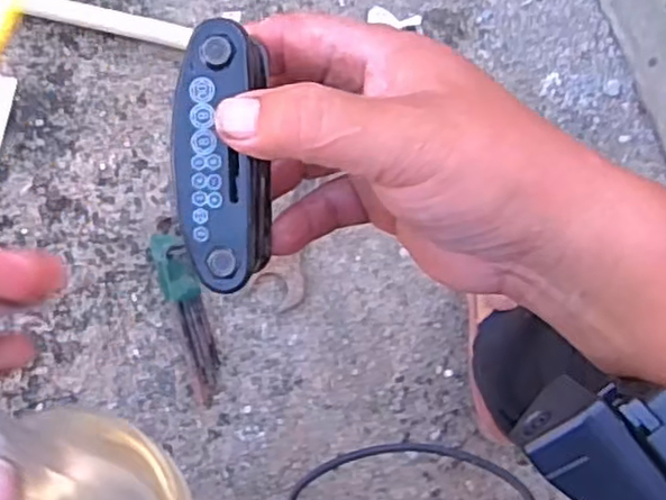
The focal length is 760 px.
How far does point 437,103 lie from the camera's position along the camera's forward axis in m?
0.229

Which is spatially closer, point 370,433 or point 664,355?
point 664,355

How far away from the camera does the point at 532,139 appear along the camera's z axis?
0.766 ft

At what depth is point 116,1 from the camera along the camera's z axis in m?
0.718

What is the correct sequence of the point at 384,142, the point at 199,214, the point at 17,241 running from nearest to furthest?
the point at 384,142 → the point at 199,214 → the point at 17,241

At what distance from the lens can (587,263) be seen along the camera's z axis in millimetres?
239

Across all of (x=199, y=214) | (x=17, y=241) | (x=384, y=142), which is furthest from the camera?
(x=17, y=241)

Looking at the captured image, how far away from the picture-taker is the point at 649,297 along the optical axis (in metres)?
0.235

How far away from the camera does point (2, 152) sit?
0.716 metres

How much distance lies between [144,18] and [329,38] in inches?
19.86

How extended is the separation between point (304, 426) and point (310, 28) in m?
0.544

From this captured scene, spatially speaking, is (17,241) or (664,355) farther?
(17,241)

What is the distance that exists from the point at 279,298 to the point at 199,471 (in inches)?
7.52

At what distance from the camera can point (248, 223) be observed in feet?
0.817

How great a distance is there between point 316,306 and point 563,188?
531 millimetres

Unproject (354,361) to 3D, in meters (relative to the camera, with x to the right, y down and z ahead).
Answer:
(0.021, 0.109, 0.753)

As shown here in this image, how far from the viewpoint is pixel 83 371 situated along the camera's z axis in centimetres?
74.1

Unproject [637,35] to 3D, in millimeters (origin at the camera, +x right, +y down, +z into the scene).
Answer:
(302, -213, 748)

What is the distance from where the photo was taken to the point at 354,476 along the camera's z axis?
76.9cm

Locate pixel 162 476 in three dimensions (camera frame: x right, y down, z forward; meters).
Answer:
(-0.057, 0.076, 0.258)

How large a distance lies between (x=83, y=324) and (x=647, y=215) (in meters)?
0.610

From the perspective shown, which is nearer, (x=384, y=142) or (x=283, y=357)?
(x=384, y=142)

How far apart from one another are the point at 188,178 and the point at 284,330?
0.514 metres
